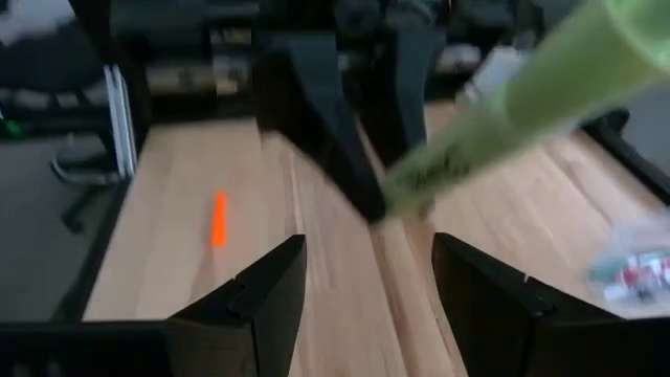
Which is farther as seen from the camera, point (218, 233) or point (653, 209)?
point (653, 209)

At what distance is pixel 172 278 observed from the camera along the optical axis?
1.251ft

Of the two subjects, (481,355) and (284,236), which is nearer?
(481,355)

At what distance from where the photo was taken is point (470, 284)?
8.0cm

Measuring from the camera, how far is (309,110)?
0.136 metres

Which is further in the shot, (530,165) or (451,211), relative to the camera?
(530,165)

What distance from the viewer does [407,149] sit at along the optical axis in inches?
5.55

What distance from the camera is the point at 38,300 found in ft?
1.176

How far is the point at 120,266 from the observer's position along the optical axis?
390 mm

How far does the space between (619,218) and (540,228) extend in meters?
0.114

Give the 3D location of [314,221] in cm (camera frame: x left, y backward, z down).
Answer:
(3.6, -43.8, 4.2)

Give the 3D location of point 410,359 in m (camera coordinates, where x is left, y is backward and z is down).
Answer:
(-0.065, -0.323, 0.164)

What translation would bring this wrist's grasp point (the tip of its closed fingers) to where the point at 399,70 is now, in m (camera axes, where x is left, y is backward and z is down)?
(-0.014, -0.037, -0.069)

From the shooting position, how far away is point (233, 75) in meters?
0.147

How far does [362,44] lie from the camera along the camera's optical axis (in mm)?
160

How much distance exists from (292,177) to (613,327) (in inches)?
18.30

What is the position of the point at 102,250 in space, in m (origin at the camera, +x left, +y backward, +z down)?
(0.291, -0.406, 0.075)

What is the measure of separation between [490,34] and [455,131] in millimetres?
129

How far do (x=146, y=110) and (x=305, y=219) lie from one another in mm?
341

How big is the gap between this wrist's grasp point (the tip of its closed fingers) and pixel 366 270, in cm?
29.1

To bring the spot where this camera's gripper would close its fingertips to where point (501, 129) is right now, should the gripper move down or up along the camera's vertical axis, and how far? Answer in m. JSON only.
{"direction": "up", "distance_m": 0.031}

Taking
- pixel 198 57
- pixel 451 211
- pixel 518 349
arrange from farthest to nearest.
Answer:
pixel 451 211 → pixel 198 57 → pixel 518 349

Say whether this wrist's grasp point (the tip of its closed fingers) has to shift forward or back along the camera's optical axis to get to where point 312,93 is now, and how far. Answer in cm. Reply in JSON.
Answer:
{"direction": "forward", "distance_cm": 2.4}

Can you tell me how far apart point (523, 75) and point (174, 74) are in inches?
5.16

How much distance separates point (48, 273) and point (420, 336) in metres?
0.418

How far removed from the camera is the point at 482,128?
7.5 centimetres

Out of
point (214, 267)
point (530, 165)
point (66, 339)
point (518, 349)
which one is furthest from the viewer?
point (530, 165)
